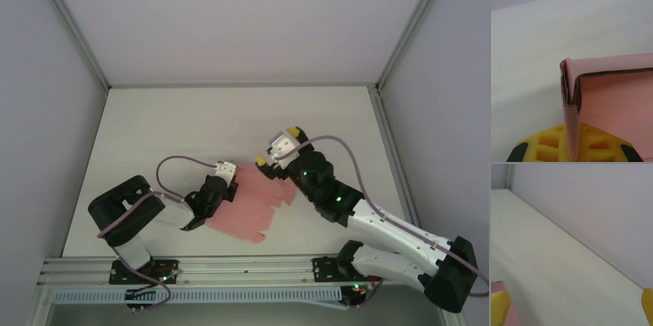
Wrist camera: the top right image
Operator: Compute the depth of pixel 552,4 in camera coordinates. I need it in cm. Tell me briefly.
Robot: That's 37 cm.
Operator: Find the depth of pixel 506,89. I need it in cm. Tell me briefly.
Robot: 19 cm.
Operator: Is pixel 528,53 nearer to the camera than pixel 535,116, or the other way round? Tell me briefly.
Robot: That's pixel 535,116.
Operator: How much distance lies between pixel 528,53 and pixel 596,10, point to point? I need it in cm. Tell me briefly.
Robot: Around 21 cm, point to point.
